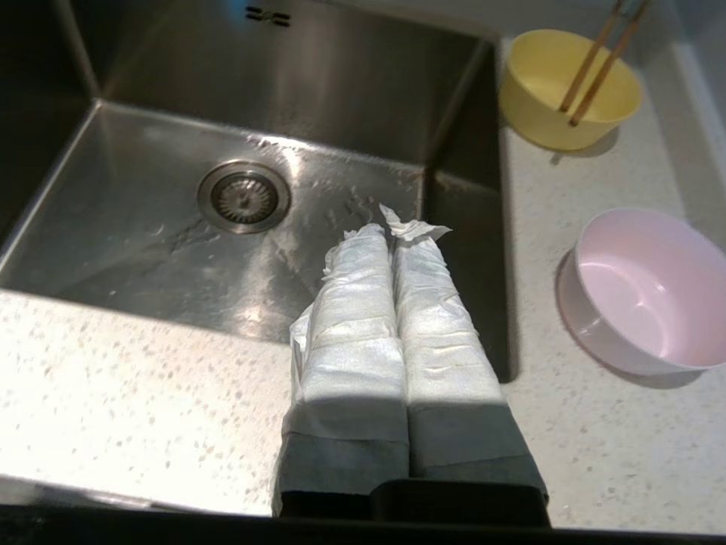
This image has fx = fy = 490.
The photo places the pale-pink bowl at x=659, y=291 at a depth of three hundred sixty-seven millimetres.
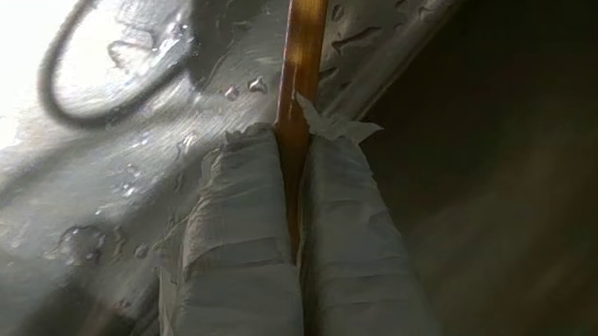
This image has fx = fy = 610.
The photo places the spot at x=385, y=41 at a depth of two hundred seventy millimetres.
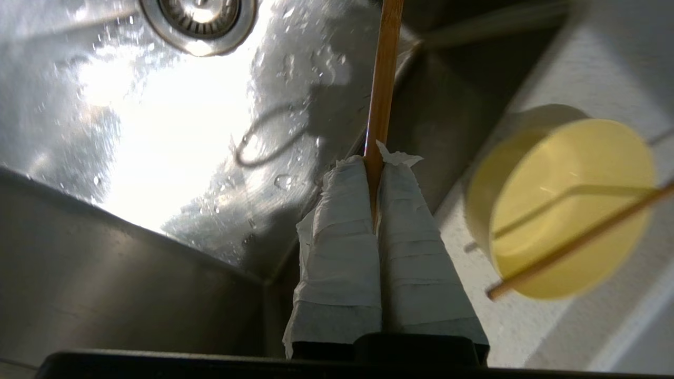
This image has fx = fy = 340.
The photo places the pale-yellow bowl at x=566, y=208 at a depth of two hundred fifty-four millimetres.
